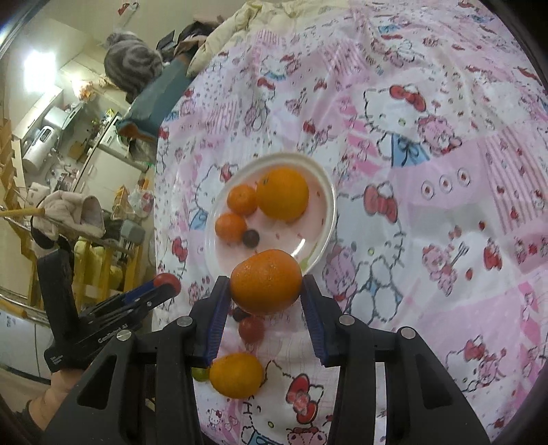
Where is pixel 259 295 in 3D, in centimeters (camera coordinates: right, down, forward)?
(-0.3, 3.3, 9.9)

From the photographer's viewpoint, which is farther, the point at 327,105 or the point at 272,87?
the point at 272,87

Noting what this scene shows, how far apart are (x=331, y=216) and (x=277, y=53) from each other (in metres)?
0.51

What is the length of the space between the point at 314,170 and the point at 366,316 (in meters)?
0.17

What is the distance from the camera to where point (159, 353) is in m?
0.06

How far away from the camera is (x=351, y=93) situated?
0.25 meters

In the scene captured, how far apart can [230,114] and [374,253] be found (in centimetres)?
41.7

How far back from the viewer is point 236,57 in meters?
0.49

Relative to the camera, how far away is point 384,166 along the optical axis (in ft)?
0.60

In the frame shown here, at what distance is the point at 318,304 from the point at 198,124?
1.688ft

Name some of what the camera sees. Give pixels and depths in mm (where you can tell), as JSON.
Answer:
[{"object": "dark grape", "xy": [238, 314]}, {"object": "small red tomato", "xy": [251, 329], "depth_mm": 218}, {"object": "round tangerine", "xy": [265, 287], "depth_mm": 99}]

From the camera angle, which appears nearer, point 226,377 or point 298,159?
point 226,377

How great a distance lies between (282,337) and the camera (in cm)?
21.2

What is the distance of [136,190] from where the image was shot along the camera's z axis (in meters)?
1.77

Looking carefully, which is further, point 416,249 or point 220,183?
point 220,183

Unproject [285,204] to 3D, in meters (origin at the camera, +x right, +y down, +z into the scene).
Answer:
(0.021, -0.026, 0.228)

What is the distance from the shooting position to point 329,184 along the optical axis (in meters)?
0.22

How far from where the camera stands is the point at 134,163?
2.24 m
